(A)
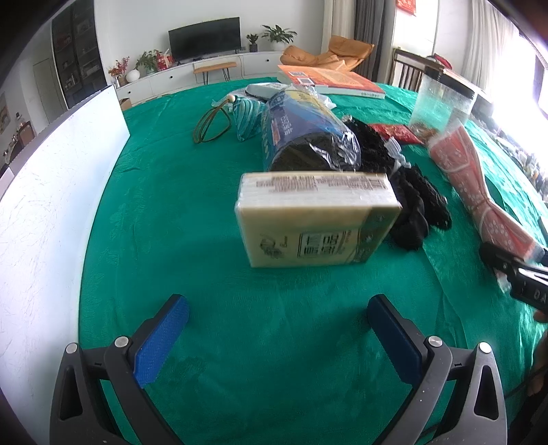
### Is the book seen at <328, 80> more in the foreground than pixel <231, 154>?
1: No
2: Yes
1

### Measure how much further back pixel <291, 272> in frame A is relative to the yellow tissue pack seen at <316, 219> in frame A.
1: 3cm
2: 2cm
1

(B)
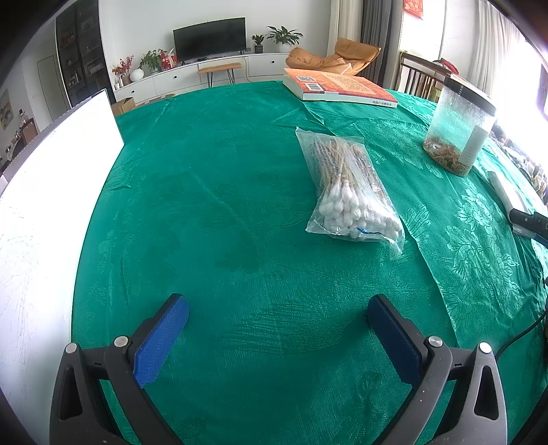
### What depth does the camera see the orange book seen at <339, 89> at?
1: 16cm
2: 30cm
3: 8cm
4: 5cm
2

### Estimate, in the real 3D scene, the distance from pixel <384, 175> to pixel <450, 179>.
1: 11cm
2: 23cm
1

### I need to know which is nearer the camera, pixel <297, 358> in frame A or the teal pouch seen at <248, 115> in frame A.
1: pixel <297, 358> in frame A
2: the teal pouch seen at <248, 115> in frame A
1

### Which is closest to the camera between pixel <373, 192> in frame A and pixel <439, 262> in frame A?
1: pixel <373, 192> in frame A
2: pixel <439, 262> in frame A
1

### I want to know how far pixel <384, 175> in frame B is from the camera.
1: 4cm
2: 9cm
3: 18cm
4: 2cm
3

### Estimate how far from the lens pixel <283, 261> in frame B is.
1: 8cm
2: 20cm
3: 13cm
3

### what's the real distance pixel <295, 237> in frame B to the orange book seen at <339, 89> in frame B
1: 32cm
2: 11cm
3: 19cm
1

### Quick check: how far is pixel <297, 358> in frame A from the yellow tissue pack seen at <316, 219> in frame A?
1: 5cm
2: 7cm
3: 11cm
2

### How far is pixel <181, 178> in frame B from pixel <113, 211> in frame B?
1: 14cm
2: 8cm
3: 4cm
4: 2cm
2

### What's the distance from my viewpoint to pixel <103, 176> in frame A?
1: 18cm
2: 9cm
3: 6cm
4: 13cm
1

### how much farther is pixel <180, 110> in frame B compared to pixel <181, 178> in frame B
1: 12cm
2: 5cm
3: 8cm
1

